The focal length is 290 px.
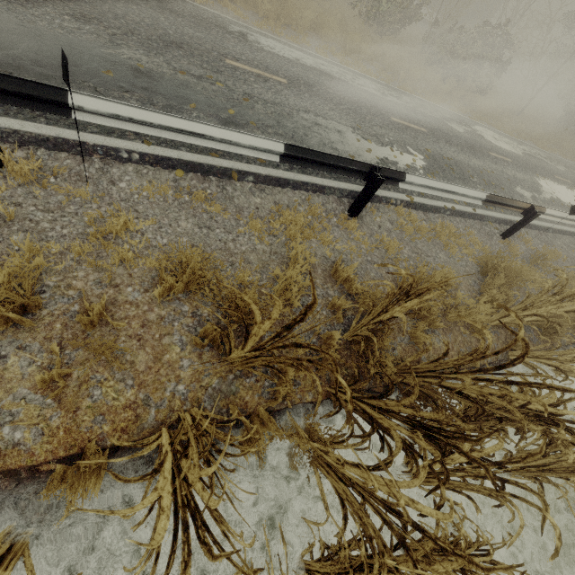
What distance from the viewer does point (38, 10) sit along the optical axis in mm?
4773

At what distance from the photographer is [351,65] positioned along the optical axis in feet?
36.7

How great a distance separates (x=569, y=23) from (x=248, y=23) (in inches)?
973

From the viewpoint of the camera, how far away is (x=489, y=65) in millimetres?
16156

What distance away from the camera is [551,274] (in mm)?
7531

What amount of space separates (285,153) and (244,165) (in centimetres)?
88

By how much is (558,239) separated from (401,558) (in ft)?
36.7

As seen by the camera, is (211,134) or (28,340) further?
(211,134)

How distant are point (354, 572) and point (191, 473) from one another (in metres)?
1.69

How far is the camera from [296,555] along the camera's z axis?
2.77m

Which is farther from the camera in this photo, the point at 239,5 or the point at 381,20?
the point at 381,20

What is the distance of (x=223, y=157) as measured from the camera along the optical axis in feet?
15.3

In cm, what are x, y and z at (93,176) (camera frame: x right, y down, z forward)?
(-246, -141, 365)

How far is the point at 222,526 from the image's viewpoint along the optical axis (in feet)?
5.20

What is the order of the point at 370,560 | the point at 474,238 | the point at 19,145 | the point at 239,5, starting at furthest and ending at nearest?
the point at 239,5
the point at 474,238
the point at 19,145
the point at 370,560

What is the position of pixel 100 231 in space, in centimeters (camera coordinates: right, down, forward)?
(-207, -62, 318)

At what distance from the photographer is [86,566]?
222 centimetres

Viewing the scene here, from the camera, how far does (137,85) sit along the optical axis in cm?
472

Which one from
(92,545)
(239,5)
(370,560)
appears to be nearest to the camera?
(370,560)

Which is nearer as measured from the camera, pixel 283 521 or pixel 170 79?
pixel 283 521

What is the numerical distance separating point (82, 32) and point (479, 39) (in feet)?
68.6

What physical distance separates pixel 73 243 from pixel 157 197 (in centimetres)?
129

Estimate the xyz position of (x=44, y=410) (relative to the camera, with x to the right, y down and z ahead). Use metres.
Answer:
(-1.94, 0.98, 2.30)
